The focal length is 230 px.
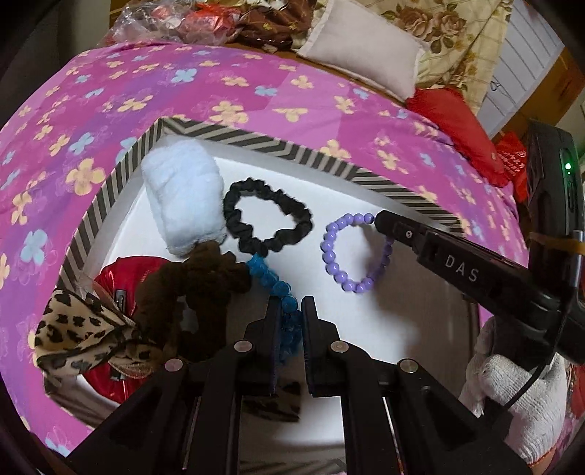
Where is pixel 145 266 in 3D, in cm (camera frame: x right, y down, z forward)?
(-8.9, 1.2, 11.5)

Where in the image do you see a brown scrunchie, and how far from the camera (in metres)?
(205,278), 0.108 metres

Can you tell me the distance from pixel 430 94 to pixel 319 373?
2.751ft

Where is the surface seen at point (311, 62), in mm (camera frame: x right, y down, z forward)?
(55, -551, 508)

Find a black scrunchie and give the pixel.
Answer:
(267,219)

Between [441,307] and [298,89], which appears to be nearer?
[441,307]

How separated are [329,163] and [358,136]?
0.13 metres

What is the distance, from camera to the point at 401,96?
1.791ft

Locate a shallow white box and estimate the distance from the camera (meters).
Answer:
(366, 329), 0.158 meters

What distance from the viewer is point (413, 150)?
1.061ft

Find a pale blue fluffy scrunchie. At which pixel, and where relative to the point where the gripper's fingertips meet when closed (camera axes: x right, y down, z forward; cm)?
(183, 197), offset (-6.5, -6.3, -1.1)

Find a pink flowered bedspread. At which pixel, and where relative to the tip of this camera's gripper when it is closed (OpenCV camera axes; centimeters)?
(256, 91), offset (-5.3, -25.7, 13.7)

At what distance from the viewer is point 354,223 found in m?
0.19

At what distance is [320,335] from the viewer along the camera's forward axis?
0.294 ft

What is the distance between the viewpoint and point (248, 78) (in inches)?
11.22

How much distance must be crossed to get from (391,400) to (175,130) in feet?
0.76

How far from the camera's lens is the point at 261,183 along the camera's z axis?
17.0 cm

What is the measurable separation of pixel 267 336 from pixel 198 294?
0.137ft

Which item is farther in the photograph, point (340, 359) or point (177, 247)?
point (177, 247)

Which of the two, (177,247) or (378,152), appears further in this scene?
(378,152)

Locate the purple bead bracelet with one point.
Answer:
[347,252]

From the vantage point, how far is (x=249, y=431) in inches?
4.10

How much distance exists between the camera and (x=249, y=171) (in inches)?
7.39
